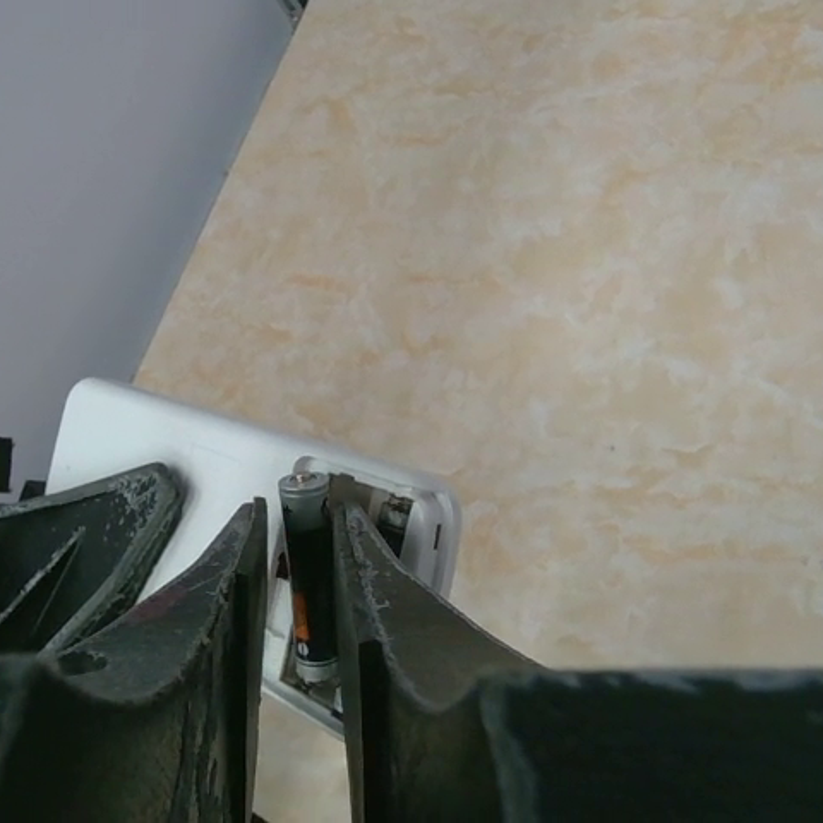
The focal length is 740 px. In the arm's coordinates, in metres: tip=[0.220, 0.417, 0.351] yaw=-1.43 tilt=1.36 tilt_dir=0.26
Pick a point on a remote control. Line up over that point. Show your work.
Remote control: at (143, 427)
Where the gripper would land: (301, 518)
Gap right in the image ≈ -0.051 m
Gap up in the image ≈ 0.034 m
Image right, in the arm's axes = (cos(yaw), sin(yaw)) = (cos(-1.43), sin(-1.43)) = (0.140, -0.990)
Image up, in the arm's axes = (-sin(yaw), cos(yaw)) = (0.990, 0.140)
Move = gap right · image right + gap up · image up = -0.051 · (0.140, -0.990) + 0.034 · (0.990, 0.140) = (0.027, 0.055) m
Goal = tip + move = (0.220, 0.417) + (0.027, 0.055) = (0.247, 0.472) m
Length of the move = √(0.027² + 0.055²) = 0.061 m
Already lined up (within 0.02 m)? 0.061 ≥ 0.02, so no
